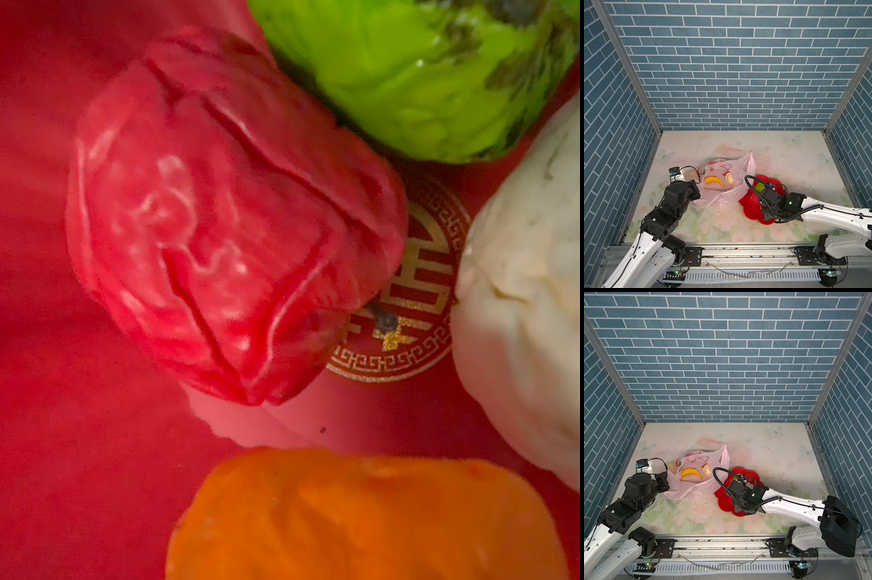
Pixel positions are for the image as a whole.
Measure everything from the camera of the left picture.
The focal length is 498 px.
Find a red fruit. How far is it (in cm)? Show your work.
Pixel: (233, 220)
Opposite edges: (123, 332), (318, 106)
Apparent size = sqrt((318 - 123)^2 + (332 - 106)^2) = 298 px
Physical size: about 5.6 cm
Distance = focal length * physical size / apparent size = 498 * 5.6 / 298 = 9.4 cm
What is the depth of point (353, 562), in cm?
6.2
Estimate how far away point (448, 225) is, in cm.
14.4
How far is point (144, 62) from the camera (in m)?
0.089
